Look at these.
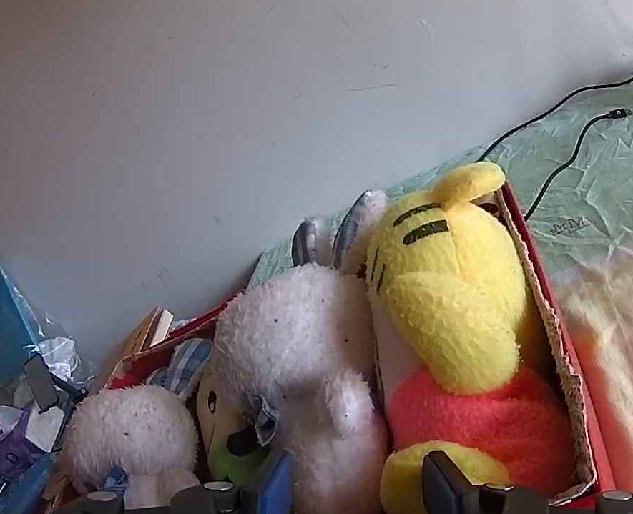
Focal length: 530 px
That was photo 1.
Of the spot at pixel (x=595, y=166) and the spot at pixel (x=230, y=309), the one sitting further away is the spot at pixel (x=595, y=166).
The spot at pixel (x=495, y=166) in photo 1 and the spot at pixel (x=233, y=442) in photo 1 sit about 0.17 m from each other.
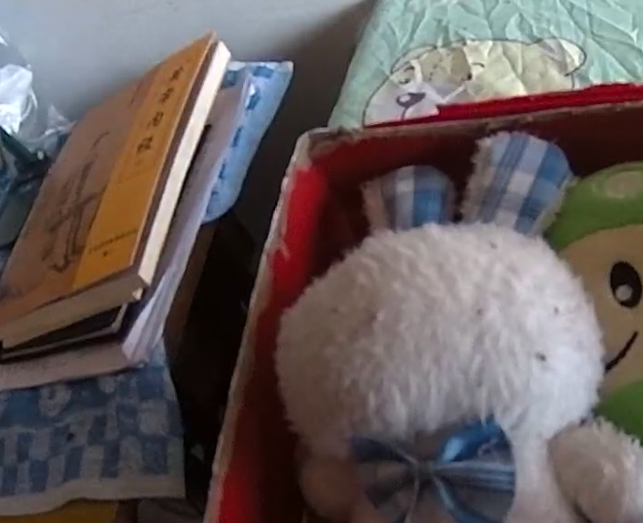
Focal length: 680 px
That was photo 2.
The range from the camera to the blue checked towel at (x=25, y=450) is 0.42 m.
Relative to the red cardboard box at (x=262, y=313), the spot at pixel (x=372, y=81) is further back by 0.29 m.
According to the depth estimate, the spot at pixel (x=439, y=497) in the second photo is 0.14 m from the camera.
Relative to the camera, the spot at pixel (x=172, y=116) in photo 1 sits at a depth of 0.67 m.
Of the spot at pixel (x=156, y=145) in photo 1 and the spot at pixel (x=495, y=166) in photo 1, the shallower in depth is the spot at pixel (x=495, y=166) in photo 1.
